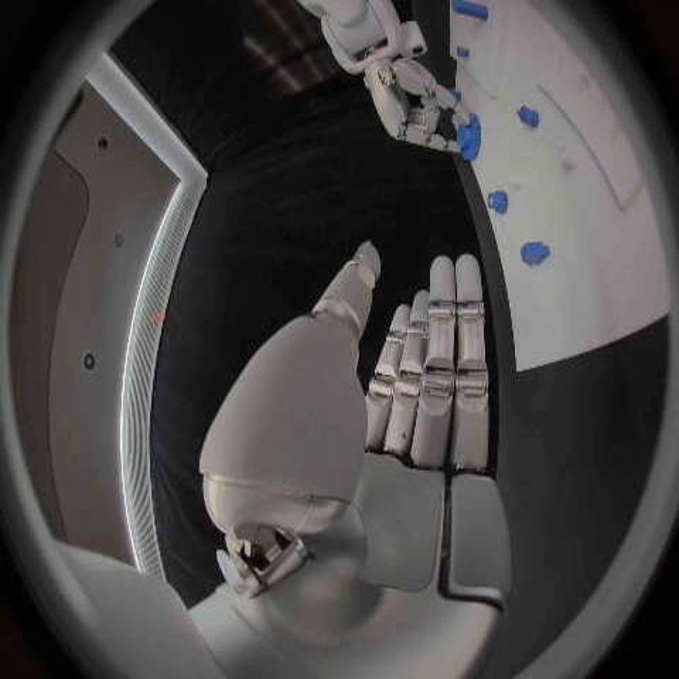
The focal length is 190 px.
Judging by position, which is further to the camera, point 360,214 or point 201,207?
point 201,207

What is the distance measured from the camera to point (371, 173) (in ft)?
2.737

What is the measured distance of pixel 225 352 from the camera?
806 mm

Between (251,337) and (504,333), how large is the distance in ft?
2.790

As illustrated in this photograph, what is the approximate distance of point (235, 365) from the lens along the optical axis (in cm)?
78.0

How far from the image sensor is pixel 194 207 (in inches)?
48.50

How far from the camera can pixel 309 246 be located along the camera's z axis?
2.686 ft

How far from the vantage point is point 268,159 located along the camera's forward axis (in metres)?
1.106

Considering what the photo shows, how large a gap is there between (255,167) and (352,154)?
29.93 inches

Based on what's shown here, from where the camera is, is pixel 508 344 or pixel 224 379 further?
pixel 224 379

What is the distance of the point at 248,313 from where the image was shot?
0.823m

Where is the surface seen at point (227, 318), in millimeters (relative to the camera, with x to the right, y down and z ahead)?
(-570, -79, 846)

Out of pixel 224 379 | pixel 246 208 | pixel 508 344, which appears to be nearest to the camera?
pixel 508 344

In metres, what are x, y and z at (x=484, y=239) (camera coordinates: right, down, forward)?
(0.205, -0.115, 0.222)

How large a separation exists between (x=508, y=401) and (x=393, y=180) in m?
0.906

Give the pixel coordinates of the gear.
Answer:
(467, 137)

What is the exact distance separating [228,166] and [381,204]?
149.8 centimetres

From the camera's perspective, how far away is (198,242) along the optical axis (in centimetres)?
108.8
